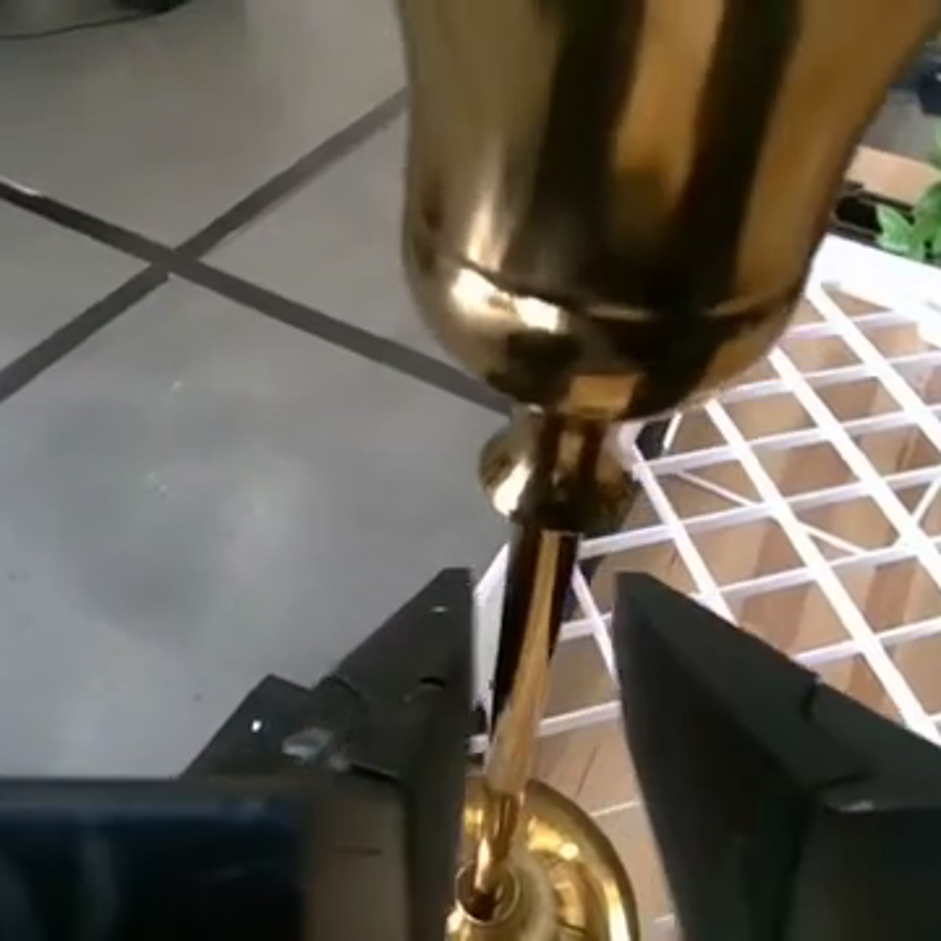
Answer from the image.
The gripper tips — how far from the gold holder @ (636, 129) in millimetres? Format: JSON -> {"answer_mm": 67}
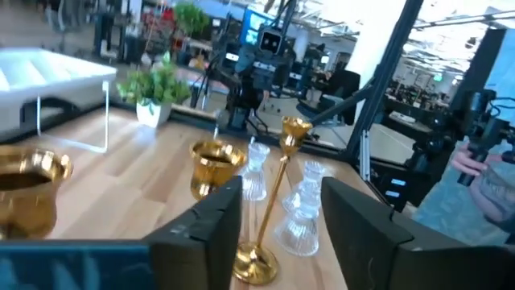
The gripper tips — how far from the gold holder @ (256, 265) in millimetres? Format: JSON -> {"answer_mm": 251}
